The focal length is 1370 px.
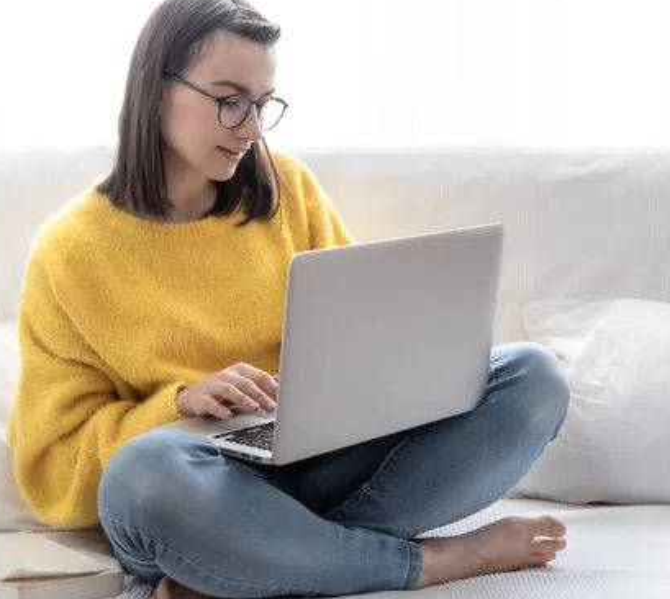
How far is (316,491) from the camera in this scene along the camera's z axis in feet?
5.54

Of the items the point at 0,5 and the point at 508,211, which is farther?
the point at 0,5

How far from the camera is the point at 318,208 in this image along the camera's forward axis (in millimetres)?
1969

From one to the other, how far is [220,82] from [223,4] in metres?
0.11

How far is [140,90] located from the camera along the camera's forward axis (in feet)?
5.95

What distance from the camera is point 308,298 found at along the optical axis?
4.51 feet

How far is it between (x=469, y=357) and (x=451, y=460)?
14cm

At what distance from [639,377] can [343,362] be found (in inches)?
24.1

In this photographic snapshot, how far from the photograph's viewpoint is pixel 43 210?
6.89 feet

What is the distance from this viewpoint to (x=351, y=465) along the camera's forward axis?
5.52 ft

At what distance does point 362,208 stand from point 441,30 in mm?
654

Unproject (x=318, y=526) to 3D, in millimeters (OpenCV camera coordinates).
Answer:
(-18, 254, 1541)

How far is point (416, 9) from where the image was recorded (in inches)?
103

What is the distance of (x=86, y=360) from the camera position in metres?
1.77

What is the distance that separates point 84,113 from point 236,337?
100 centimetres

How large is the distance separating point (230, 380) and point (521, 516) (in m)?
0.40

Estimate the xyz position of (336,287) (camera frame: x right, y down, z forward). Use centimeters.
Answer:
(0, -1, 139)

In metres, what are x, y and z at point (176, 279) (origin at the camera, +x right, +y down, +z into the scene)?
(-0.21, -0.03, 1.81)

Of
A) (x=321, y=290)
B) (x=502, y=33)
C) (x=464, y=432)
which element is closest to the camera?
(x=321, y=290)

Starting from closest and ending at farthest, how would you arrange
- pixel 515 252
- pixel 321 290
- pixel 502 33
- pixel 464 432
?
1. pixel 321 290
2. pixel 464 432
3. pixel 515 252
4. pixel 502 33

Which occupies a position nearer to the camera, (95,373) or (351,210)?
(95,373)

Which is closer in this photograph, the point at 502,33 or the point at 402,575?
the point at 402,575

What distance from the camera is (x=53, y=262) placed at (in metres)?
1.79
